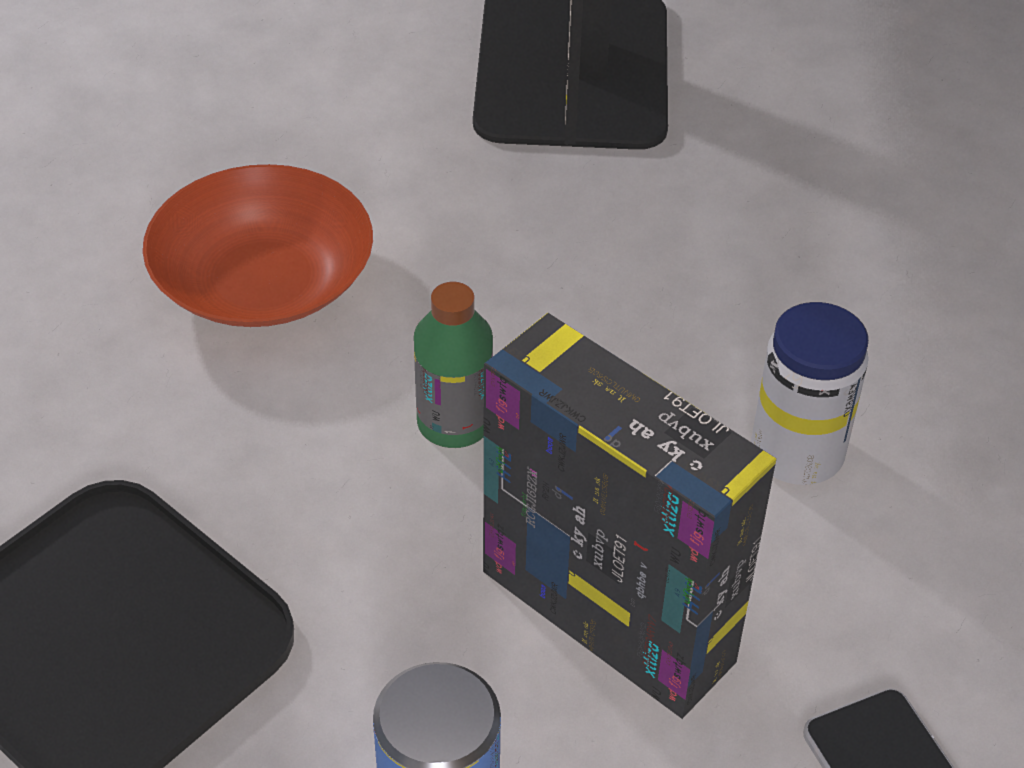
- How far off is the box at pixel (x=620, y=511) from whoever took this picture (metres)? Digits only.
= 1.1
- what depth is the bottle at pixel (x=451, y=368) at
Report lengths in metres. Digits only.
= 1.2
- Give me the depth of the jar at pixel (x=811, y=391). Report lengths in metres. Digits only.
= 1.2
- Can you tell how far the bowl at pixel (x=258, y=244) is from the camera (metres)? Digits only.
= 1.4
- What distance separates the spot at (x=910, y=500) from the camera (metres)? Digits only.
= 1.3
